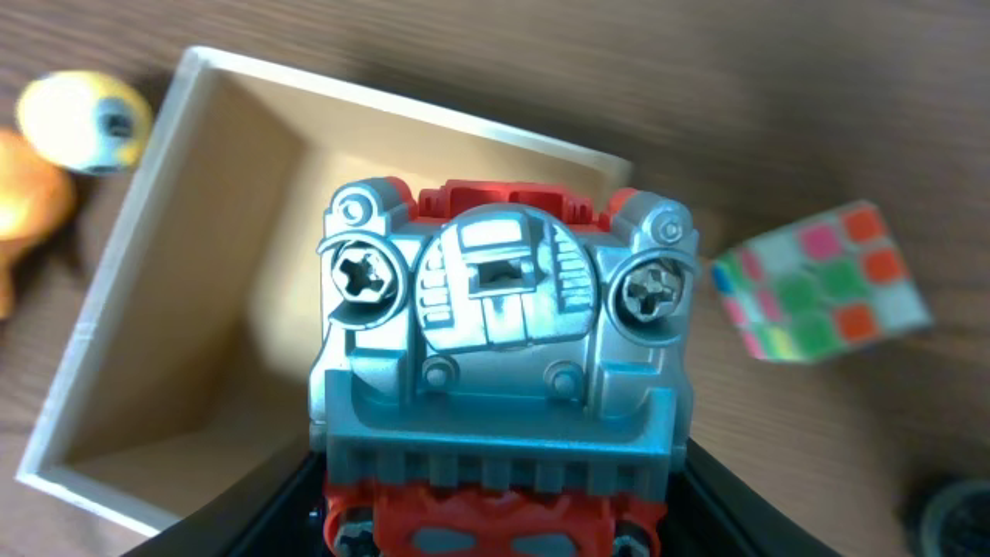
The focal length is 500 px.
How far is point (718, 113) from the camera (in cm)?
28.7
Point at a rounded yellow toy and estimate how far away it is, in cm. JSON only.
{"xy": [84, 113], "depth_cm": 27.2}
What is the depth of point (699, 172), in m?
0.284
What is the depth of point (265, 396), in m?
0.290
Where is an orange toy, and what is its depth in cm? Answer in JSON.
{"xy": [36, 186], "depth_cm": 28.2}
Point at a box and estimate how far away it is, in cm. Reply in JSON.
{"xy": [174, 409], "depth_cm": 26.0}
